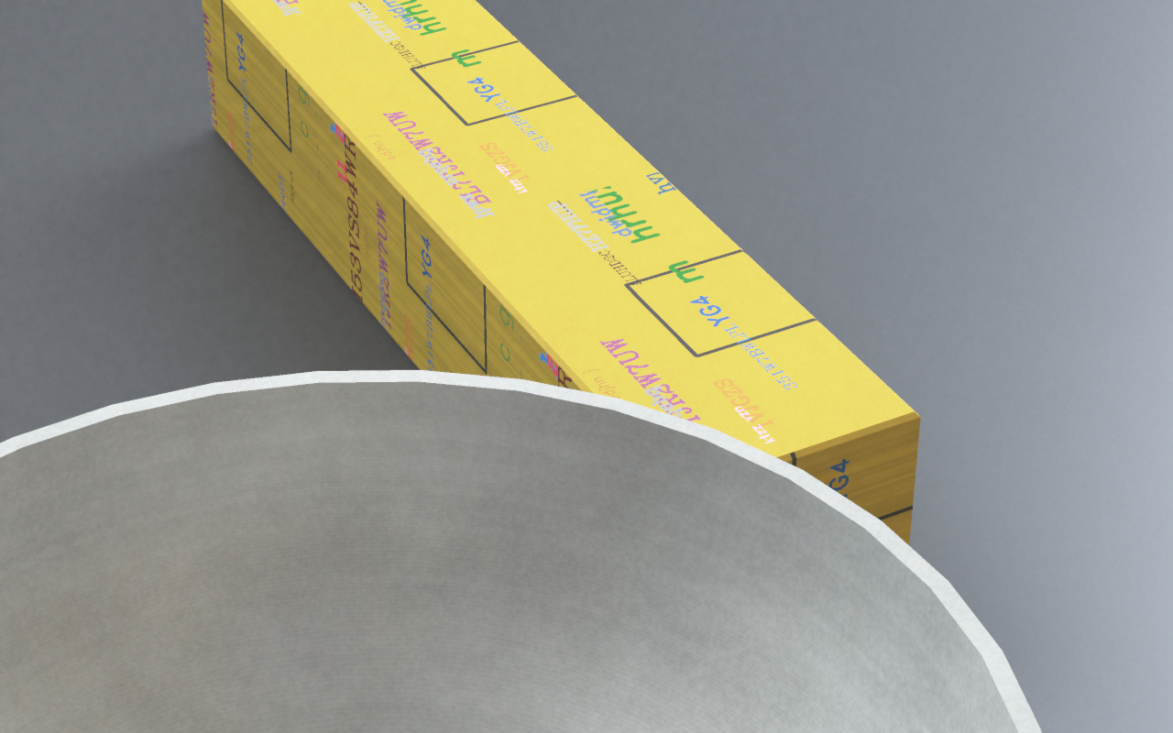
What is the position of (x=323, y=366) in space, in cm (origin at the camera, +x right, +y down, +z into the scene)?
(-4.9, 0.0, 54.1)

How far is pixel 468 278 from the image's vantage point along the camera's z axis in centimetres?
50.4

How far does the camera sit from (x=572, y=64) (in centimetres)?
63.5

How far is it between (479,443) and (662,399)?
0.142 ft

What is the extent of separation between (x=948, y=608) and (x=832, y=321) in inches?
6.59

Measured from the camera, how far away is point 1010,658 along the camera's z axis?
0.47 metres

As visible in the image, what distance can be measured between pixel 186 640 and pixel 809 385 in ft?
0.36

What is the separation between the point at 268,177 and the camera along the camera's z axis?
0.59m

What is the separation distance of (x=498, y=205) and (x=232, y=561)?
0.342 feet

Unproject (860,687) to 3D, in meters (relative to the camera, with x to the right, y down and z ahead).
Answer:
(0.039, 0.045, 0.410)

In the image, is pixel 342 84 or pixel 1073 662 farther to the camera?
pixel 342 84

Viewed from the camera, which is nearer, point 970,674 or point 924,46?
point 970,674

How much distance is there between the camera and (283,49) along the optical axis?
1.849ft

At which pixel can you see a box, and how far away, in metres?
[533,233], 0.510 metres

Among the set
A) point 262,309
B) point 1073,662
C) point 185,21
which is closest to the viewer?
point 1073,662

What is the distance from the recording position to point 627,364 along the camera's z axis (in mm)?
478

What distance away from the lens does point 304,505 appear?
17.34 inches

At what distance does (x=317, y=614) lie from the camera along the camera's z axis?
17.41 inches
